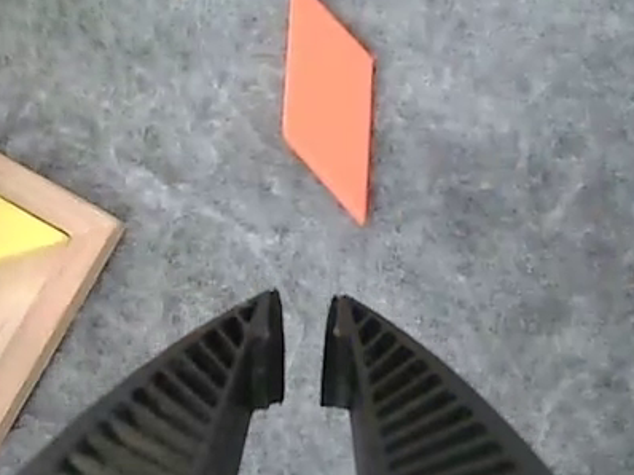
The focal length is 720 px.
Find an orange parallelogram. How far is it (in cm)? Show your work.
Position in the image: (328, 121)
Endpoints: (282, 99), (373, 103)
Apparent size = sqrt((373 - 282)^2 + (103 - 99)^2) = 91 px
Physical size ≈ 2.6 cm
Distance = focal length * physical size / apparent size = 720 * 2.6 / 91 = 20.6 cm
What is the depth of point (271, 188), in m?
0.211
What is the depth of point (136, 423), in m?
0.095
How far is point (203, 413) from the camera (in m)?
0.099
